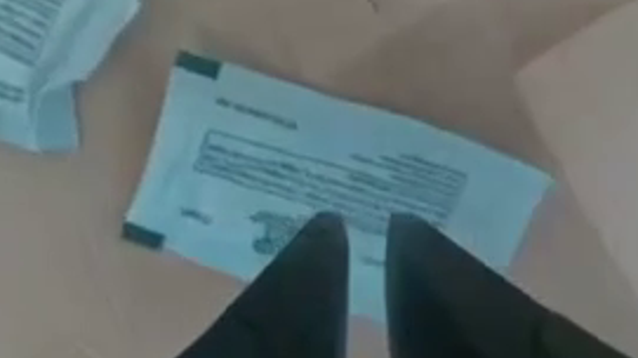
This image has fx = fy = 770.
**Pixel (x=356, y=302) is how far from the camera?**
approximately 132 millimeters

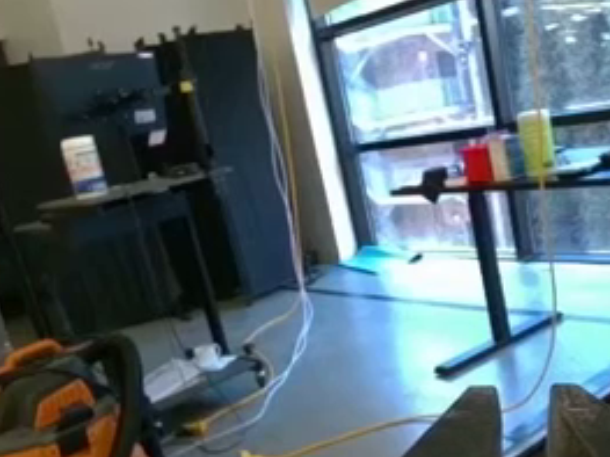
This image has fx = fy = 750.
**Pixel (x=335, y=119) is how far from the camera?**
approximately 4891 millimeters

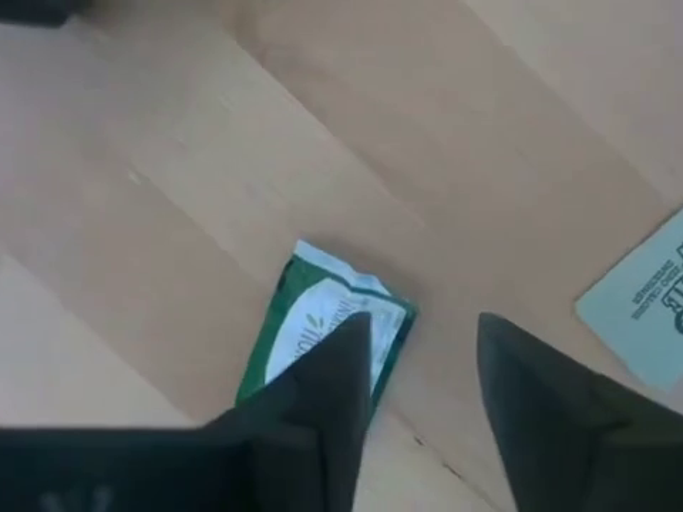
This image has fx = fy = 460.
**Pixel (x=337, y=174) is how far from the camera?**
approximately 126 millimeters

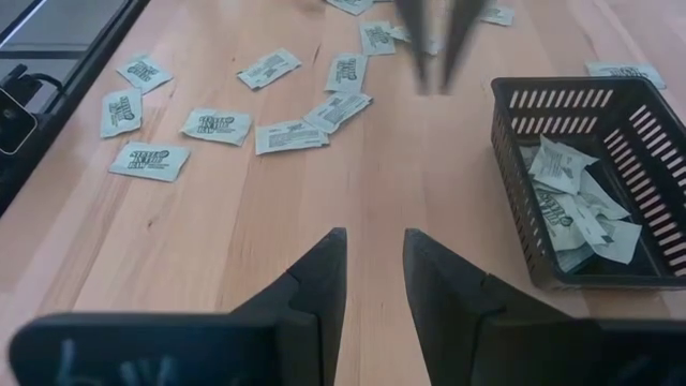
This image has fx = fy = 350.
**Pixel (x=55, y=120) is how far from the camera?**
approximately 321 millimeters

